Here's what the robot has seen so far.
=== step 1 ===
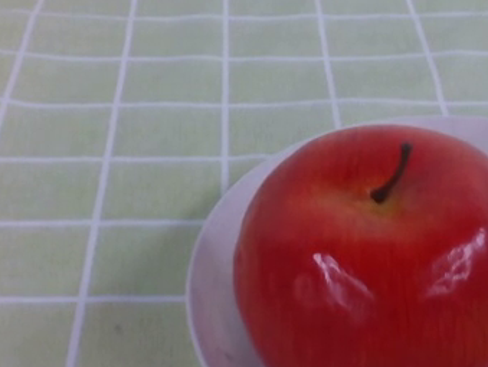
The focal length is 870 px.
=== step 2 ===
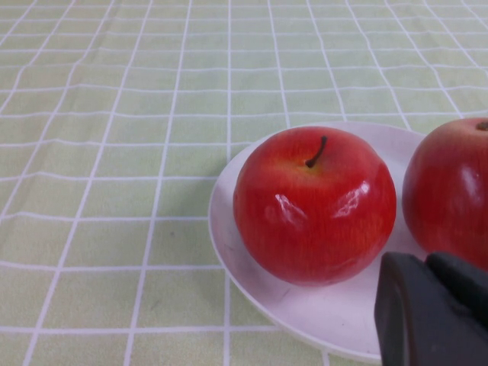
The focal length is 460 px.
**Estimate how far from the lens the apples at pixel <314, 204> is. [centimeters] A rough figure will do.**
21

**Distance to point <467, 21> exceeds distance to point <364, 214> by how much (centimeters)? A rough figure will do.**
32

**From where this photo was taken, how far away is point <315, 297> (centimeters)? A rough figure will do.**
25

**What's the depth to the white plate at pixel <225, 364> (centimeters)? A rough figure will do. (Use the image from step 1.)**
27

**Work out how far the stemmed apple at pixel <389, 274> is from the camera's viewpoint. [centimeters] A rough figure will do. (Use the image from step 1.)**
20

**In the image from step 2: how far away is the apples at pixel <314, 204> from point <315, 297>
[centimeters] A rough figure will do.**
7

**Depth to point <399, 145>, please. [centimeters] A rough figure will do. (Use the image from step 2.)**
33

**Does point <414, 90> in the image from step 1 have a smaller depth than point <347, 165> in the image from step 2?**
no

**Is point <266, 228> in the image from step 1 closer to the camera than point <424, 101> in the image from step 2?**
yes

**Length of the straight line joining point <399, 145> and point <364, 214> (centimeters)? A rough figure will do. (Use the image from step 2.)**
14

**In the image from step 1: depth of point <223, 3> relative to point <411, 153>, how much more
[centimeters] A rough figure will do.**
24

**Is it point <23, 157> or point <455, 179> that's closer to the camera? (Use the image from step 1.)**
point <455, 179>

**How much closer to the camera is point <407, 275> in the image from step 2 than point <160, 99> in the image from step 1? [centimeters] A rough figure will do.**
30

